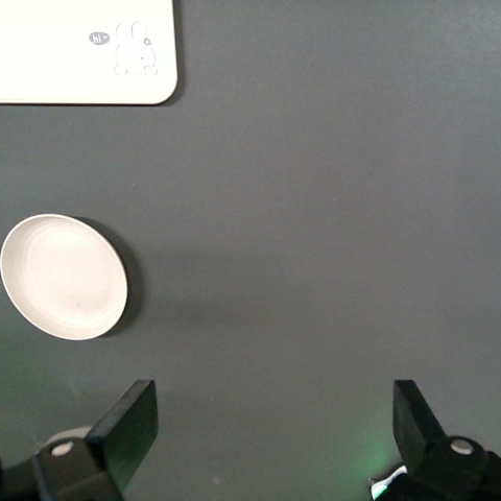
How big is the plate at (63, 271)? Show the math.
True size ≈ 20.0 cm
Edges: (14, 227), (113, 326)
Apparent size = √((113 − 14)² + (326 − 227)²) = 140 px
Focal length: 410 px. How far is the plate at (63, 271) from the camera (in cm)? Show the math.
Distance = focal length × true size ÷ apparent size = 410 × 20.0 ÷ 140 = 58.6 cm
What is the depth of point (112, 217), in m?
0.582
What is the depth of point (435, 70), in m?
0.485
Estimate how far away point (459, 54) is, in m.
0.478
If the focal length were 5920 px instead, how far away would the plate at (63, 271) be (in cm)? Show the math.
Distance = focal length × true size ÷ apparent size = 5920 × 20.0 ÷ 140 = 845.7 cm
